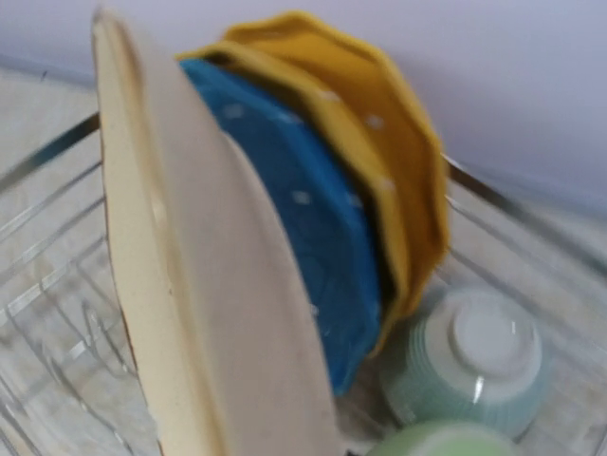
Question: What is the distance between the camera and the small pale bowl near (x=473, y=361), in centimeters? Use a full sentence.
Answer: The small pale bowl near (x=473, y=361) sits 24.7 cm from the camera.

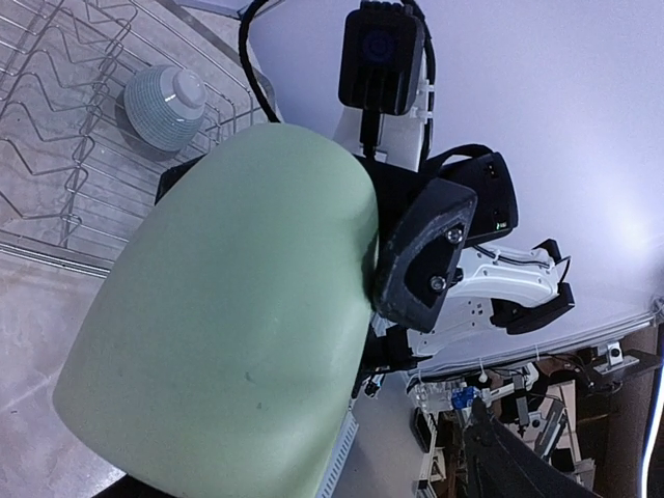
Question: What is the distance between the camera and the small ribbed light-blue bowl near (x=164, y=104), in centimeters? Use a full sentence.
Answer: The small ribbed light-blue bowl near (x=164, y=104) sits 34.0 cm from the camera.

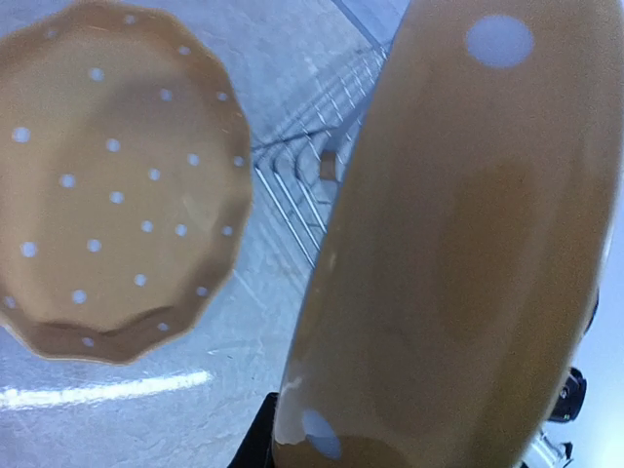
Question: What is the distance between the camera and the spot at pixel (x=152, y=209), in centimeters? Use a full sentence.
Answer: The spot at pixel (x=152, y=209) sits 18.6 cm from the camera.

